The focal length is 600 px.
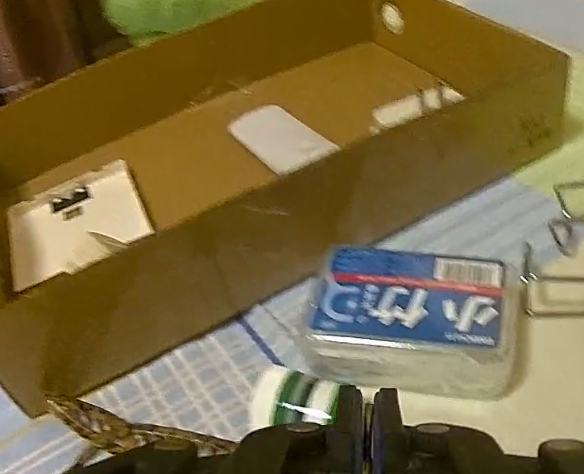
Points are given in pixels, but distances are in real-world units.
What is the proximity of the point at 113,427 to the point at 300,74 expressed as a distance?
320 millimetres

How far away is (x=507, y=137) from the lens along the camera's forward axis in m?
0.312

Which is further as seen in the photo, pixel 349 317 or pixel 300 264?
pixel 300 264

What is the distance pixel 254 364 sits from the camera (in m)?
0.267

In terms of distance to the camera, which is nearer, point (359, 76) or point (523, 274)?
point (523, 274)

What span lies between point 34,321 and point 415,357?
0.154 meters

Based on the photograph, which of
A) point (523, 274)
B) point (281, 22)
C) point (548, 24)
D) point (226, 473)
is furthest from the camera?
point (548, 24)

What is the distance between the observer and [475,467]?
8.3 centimetres

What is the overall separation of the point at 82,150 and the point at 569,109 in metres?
0.347

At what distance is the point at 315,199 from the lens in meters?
0.268

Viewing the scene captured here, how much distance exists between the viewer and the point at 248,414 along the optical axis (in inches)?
9.74

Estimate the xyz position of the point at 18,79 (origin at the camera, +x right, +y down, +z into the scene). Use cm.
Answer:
(-24.0, -13.5, 47.2)

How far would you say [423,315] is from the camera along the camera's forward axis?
0.230m

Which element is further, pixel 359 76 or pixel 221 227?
pixel 359 76

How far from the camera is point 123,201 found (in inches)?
14.44

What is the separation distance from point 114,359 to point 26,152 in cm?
21.1

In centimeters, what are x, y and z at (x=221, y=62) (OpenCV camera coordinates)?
(-5.5, -13.1, 44.0)

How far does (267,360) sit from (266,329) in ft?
0.056

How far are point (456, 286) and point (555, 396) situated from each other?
0.062m

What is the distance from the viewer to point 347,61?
0.469 m

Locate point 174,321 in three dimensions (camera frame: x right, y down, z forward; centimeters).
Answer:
(-5.4, 3.8, 26.8)

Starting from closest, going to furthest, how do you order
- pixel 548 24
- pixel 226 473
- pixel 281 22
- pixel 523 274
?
pixel 226 473 → pixel 523 274 → pixel 281 22 → pixel 548 24

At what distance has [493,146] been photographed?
0.311 metres
